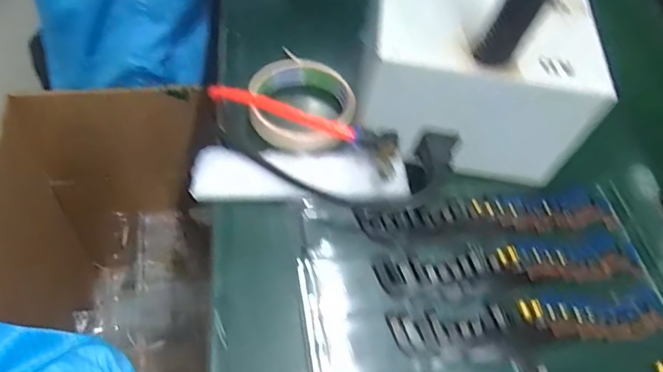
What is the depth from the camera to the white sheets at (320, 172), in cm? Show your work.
Edge pixels: (190, 175), (407, 175)
Physical size across the view ≈ 16.6 cm
Size in pixels = 407 - 190 = 217 px
Focal length ≈ 500 px
Depth = focal length · physical size / size in pixels = 500 · 16.6 / 217 = 38.2 cm
